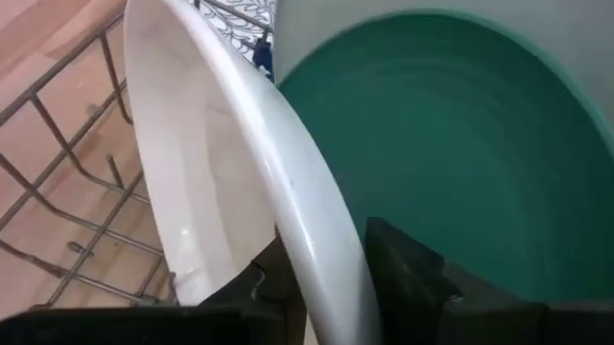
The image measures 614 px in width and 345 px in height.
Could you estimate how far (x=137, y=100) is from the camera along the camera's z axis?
0.577 feet

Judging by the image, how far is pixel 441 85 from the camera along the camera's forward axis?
158 millimetres

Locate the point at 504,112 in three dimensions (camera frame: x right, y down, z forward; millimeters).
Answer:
(82, -25, 141)

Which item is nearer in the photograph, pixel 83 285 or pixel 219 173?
pixel 219 173

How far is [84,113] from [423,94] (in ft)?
1.052

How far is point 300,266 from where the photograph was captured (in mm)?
69

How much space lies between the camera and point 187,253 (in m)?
0.190

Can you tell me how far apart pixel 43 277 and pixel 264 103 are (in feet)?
0.909

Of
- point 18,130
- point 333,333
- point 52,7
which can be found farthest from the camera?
point 52,7

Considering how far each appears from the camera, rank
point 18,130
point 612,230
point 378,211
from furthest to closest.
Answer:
point 18,130 > point 378,211 > point 612,230

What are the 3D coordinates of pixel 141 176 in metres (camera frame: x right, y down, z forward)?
(-0.150, 0.003, 0.313)

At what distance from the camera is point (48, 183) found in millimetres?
294

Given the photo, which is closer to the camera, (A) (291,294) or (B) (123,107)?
(A) (291,294)

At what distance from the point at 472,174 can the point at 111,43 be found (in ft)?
1.309

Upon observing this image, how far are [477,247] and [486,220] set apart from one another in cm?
1.2

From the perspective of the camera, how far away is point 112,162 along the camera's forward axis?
281 mm

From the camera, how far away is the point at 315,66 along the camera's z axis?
0.638ft

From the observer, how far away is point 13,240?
267mm

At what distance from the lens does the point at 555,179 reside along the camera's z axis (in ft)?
0.420

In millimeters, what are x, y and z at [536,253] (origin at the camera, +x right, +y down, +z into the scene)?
(91, 32, 133)

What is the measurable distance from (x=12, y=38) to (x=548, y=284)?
49.2 cm

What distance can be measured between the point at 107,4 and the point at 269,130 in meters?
0.451

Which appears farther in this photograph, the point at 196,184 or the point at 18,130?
the point at 18,130
